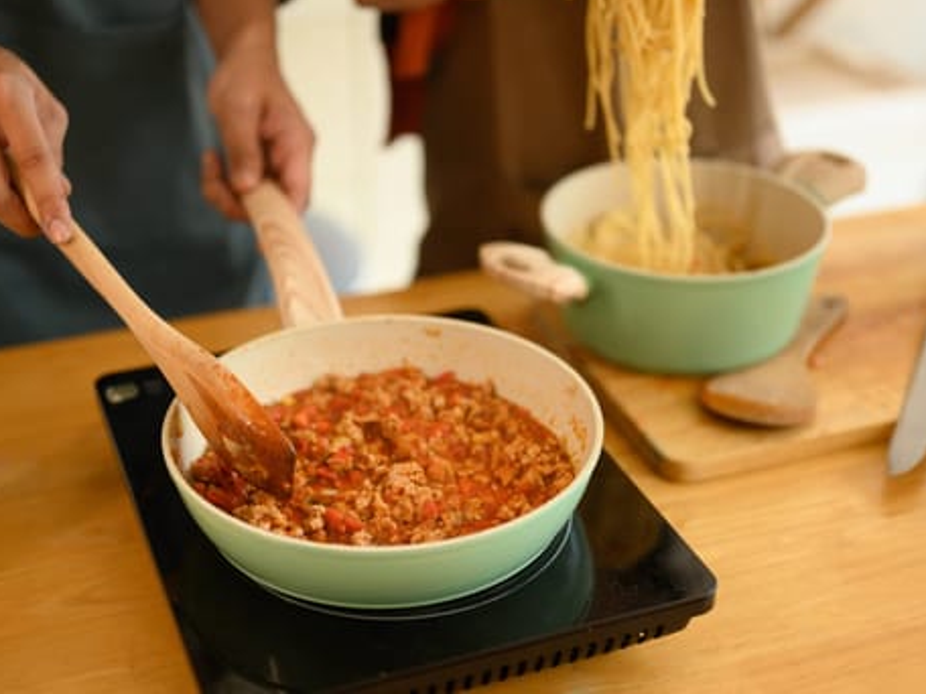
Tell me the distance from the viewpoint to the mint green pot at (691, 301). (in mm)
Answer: 1240mm
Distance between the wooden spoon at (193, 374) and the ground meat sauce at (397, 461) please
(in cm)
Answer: 13.4cm
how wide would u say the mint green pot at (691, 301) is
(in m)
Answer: 0.180m
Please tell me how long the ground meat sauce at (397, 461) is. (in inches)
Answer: 9.0in
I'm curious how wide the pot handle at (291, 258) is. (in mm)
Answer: 35mm
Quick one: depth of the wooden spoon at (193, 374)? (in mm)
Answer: 1088mm
